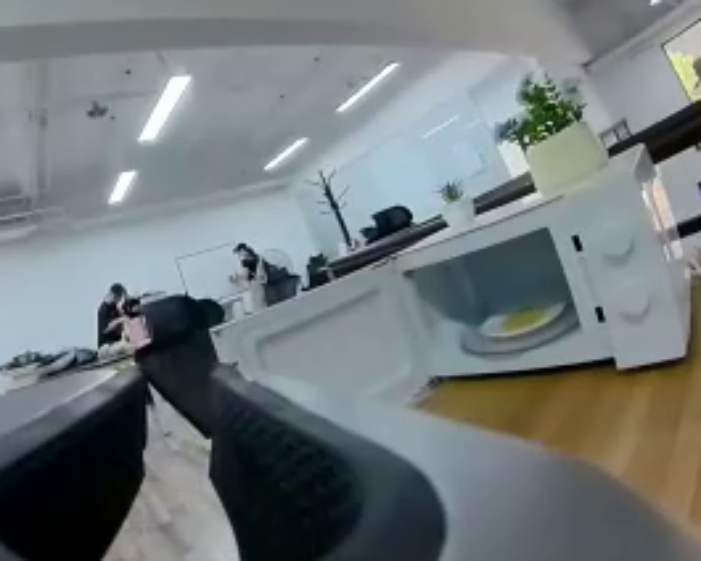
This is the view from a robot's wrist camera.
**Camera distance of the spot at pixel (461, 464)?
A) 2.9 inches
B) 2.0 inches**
A) 2.9 inches

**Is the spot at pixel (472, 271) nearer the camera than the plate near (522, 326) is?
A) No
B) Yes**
A) No

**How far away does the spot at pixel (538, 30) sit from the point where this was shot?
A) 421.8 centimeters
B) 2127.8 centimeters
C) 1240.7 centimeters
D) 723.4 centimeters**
A) 421.8 centimeters

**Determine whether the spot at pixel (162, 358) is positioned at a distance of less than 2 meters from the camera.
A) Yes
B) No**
A) Yes

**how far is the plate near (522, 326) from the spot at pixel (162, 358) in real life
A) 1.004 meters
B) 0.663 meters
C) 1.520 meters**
A) 1.004 meters

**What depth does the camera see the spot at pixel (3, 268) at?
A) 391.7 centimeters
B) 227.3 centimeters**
A) 391.7 centimeters

